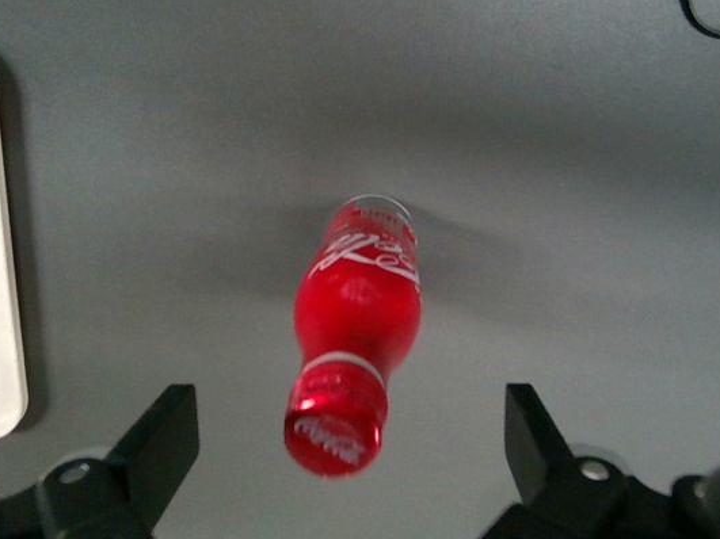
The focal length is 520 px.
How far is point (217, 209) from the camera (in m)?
0.313
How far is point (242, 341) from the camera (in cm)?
33.5
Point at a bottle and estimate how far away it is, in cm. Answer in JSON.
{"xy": [354, 317], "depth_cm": 18.5}
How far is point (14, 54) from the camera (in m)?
0.295
